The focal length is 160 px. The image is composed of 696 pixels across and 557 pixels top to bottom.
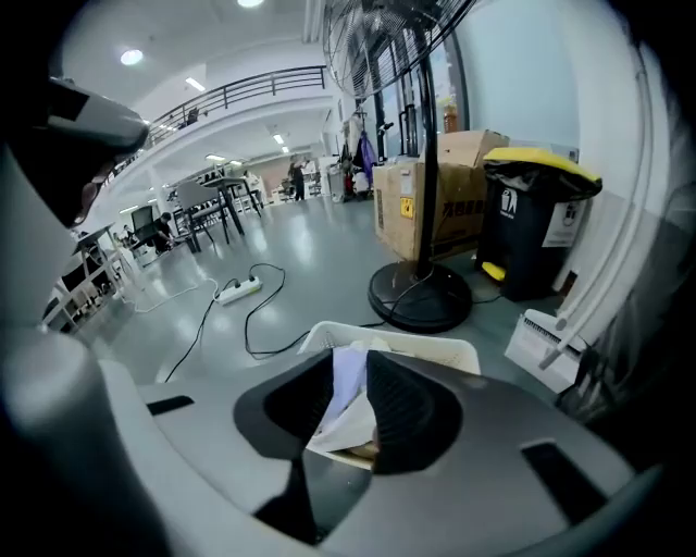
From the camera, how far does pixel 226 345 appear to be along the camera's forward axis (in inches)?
19.70

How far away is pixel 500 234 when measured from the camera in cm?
53.5

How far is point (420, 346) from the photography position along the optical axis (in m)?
0.331

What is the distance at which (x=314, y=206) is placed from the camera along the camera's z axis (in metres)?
2.879

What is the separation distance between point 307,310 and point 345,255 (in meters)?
0.473

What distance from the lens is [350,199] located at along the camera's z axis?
2934mm

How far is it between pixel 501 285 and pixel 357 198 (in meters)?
2.754

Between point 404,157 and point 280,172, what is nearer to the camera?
point 404,157

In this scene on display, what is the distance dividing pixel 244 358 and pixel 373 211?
1902 millimetres

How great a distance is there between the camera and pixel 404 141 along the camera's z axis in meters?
1.712

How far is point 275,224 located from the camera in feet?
6.691

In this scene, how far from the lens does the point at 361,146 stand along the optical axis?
7.259 feet

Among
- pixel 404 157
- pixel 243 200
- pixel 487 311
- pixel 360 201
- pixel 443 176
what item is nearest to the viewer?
pixel 487 311

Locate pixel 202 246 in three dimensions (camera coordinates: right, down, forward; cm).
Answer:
(-209.0, -34.3, 181.5)

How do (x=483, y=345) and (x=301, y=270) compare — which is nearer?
(x=483, y=345)

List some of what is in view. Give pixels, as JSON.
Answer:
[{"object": "clothes", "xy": [348, 418]}]

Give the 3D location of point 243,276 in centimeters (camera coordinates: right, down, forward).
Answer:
(-69.2, 3.7, 92.7)

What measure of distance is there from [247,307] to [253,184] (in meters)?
5.606
